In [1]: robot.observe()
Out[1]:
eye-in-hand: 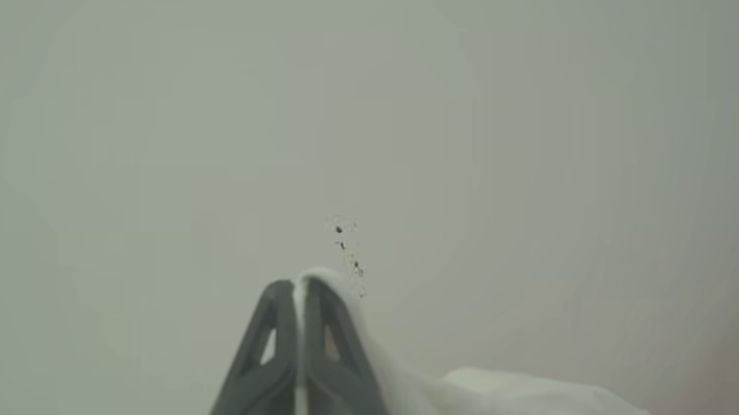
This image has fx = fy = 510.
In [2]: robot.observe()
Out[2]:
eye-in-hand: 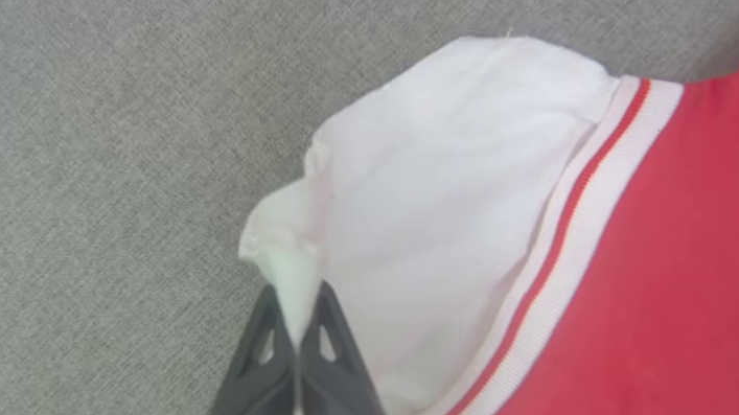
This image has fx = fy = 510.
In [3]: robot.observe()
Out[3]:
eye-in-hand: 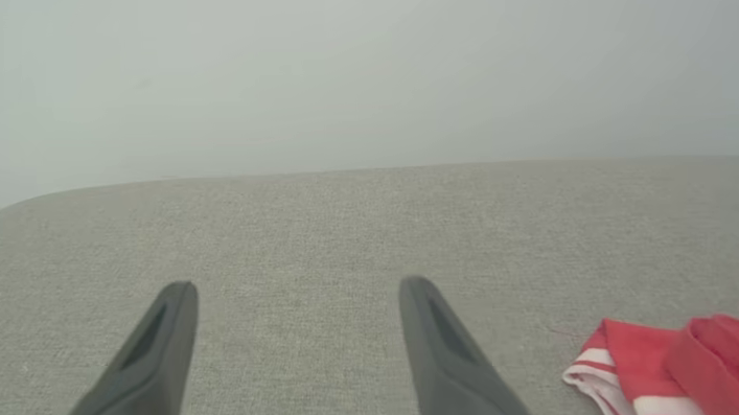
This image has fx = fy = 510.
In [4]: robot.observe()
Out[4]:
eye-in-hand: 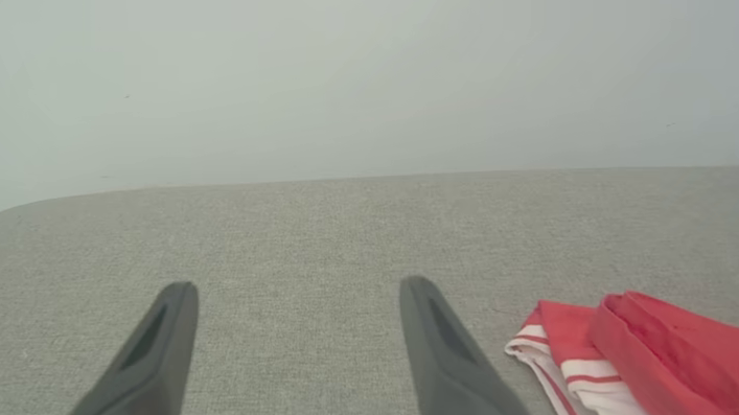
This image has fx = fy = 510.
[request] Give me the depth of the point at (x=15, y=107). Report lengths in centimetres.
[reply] 66.9
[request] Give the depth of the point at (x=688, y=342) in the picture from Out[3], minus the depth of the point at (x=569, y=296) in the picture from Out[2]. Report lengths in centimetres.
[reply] 3.5
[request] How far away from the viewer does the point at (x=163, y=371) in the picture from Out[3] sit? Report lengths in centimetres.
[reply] 7.8
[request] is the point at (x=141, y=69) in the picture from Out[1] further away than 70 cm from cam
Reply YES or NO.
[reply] NO.
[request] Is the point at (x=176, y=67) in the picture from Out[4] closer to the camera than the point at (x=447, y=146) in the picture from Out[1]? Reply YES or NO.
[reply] NO.
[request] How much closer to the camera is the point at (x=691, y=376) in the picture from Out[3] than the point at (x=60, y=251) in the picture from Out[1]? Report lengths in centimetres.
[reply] 15.4
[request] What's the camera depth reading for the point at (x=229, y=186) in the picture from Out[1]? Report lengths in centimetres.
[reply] 37.8
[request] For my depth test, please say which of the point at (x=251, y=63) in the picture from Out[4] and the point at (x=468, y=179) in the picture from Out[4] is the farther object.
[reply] point at (x=251, y=63) in the picture from Out[4]
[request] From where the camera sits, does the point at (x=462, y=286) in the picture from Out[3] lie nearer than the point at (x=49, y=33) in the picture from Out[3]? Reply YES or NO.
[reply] YES.
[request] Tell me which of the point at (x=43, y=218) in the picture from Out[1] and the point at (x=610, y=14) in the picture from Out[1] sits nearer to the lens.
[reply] point at (x=43, y=218) in the picture from Out[1]
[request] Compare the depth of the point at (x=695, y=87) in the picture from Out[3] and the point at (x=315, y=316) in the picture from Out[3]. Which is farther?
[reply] point at (x=695, y=87) in the picture from Out[3]
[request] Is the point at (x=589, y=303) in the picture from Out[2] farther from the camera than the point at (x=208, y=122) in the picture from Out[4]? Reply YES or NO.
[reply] NO.
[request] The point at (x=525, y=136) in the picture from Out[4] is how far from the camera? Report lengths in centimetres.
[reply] 68.5
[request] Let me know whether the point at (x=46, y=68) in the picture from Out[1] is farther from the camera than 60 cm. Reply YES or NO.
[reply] NO.
